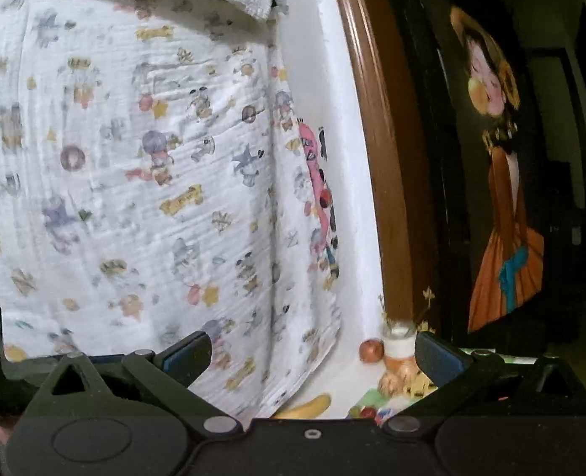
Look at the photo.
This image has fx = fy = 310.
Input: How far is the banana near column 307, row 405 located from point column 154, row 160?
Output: Around 51.7 cm
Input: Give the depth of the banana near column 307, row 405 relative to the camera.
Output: Around 55.9 cm
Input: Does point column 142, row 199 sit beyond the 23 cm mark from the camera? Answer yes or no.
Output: Yes
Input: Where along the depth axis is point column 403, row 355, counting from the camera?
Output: Around 64.7 cm
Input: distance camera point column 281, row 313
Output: Around 57.9 cm
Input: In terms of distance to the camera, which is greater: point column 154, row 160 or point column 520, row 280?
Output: Point column 520, row 280
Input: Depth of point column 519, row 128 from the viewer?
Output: Around 98.4 cm
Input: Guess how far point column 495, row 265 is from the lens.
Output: Around 94.1 cm
